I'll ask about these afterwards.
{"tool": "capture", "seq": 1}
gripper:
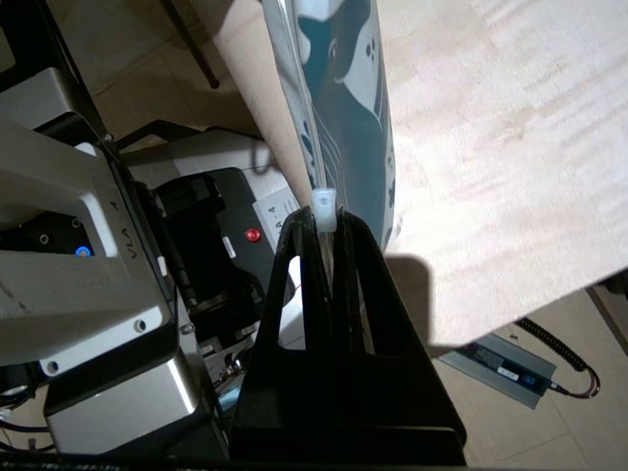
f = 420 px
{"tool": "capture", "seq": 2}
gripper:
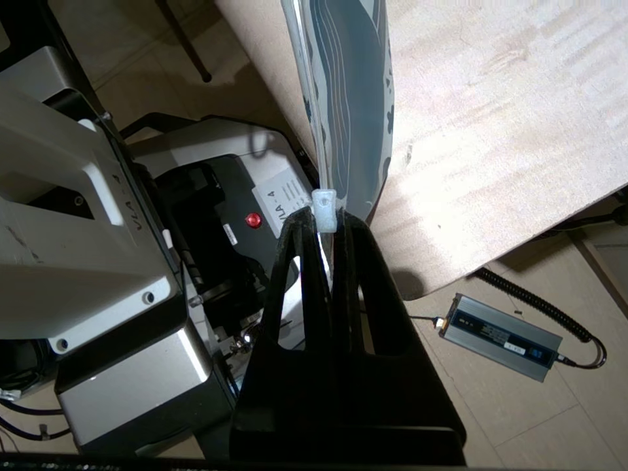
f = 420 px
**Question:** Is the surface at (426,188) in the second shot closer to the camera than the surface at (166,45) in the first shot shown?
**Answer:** yes

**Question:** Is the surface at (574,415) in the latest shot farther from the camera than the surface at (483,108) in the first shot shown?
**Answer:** yes

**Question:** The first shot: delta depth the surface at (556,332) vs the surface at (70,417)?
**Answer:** about 55.9 centimeters

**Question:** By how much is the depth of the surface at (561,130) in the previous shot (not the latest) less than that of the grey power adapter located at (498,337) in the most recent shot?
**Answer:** 68.2 centimeters

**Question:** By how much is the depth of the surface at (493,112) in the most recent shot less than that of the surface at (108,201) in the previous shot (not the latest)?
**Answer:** 16.1 centimeters

